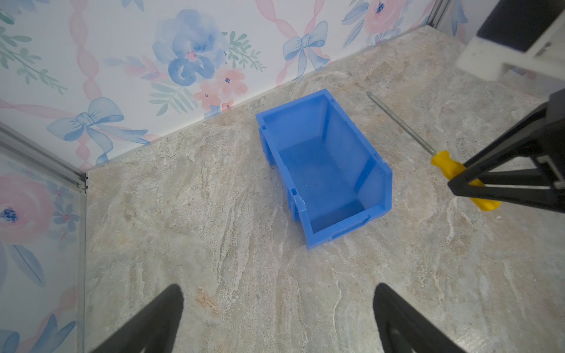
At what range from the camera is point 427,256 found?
1.089ft

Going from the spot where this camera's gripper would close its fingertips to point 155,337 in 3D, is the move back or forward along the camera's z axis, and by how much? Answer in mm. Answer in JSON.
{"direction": "back", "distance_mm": 21}

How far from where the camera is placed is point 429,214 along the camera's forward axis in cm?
36.2

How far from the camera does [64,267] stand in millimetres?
405

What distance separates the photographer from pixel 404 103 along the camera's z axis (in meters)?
0.485

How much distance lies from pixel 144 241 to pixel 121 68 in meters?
0.330

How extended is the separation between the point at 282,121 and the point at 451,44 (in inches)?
22.42

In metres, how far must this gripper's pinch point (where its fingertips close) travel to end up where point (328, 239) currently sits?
0.240

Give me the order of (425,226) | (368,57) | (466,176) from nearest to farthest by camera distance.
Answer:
(466,176) → (425,226) → (368,57)

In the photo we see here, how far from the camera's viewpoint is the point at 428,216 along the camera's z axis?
0.360m

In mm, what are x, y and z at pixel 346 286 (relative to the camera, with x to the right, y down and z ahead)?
(111, 162, 323)

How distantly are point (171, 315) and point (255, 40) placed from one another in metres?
0.536

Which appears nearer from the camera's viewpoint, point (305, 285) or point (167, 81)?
point (305, 285)

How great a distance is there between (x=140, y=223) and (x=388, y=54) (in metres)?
0.755

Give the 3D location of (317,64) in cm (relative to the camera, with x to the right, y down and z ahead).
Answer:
(11.6, -32.4, 59.6)

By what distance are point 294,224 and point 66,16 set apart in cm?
49.9

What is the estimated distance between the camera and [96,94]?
16.23 inches

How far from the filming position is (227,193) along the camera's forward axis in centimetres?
42.4

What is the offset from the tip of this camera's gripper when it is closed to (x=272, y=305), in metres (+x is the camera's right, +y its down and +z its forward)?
(-0.010, 0.139, 0.226)

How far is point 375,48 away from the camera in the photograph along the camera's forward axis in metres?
0.590

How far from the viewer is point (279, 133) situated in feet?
1.347

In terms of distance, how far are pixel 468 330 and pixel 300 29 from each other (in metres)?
0.641

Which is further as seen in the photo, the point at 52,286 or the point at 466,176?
the point at 52,286

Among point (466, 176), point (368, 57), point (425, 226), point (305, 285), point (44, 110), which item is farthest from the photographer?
point (368, 57)

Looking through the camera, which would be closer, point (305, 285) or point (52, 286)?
point (305, 285)

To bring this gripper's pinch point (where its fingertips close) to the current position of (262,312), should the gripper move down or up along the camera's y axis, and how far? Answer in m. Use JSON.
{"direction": "down", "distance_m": 0.148}

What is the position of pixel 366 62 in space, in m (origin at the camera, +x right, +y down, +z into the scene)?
(0.252, -0.313, 0.566)
